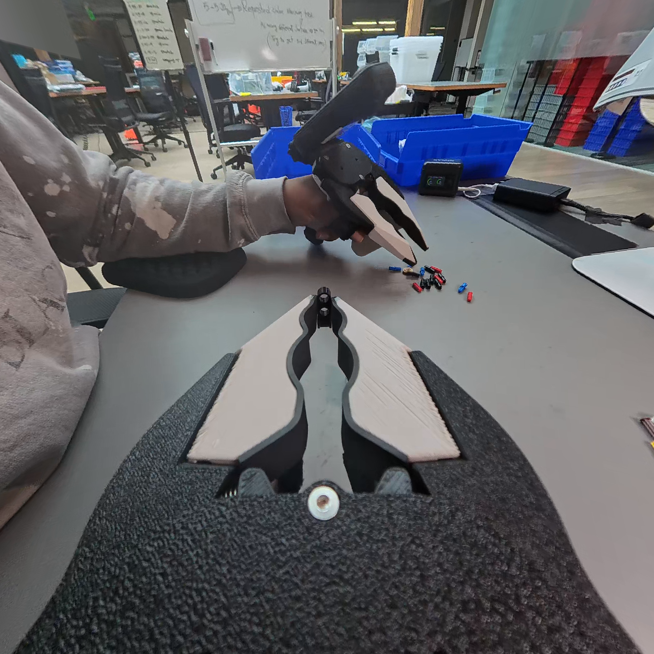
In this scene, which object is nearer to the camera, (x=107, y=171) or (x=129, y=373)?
(x=129, y=373)

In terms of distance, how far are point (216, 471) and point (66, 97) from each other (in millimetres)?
4988

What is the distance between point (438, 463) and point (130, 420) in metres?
0.23

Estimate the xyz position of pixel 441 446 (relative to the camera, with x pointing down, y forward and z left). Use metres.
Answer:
(0.029, 0.066, -0.028)

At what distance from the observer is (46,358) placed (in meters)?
0.22

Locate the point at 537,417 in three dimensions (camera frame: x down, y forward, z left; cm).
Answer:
(6.7, 20.2, -15.5)

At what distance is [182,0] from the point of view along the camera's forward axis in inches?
82.86

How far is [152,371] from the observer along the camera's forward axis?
247 millimetres

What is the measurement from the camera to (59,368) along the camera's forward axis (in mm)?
217

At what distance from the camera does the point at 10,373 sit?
0.18m

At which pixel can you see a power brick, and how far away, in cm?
(530, 192), 48.6 cm

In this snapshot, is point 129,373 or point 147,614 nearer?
point 147,614

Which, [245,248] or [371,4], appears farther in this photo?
[371,4]

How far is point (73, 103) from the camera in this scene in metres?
3.25

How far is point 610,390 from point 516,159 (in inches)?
178.08

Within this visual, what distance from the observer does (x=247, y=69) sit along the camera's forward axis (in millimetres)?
1891

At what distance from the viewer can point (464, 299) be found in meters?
0.31

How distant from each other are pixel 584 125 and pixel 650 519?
5623 mm
